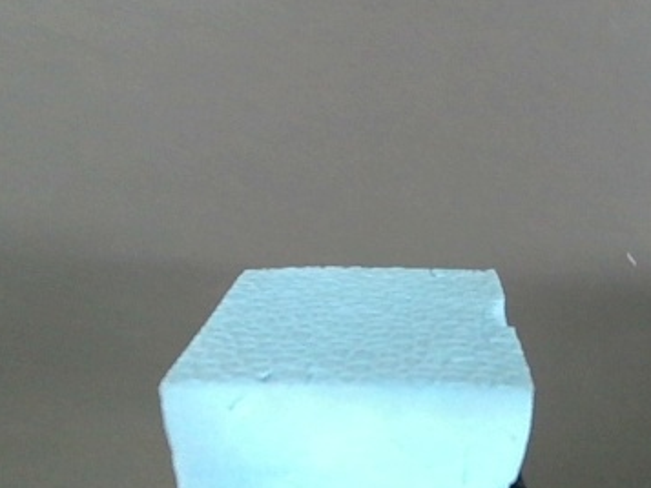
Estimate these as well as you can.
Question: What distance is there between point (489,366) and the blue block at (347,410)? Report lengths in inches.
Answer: about 1.0 inches

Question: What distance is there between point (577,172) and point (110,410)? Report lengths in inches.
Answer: about 12.0 inches

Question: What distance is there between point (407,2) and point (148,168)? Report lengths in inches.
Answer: about 6.6 inches

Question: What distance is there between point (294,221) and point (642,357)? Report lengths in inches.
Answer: about 8.5 inches

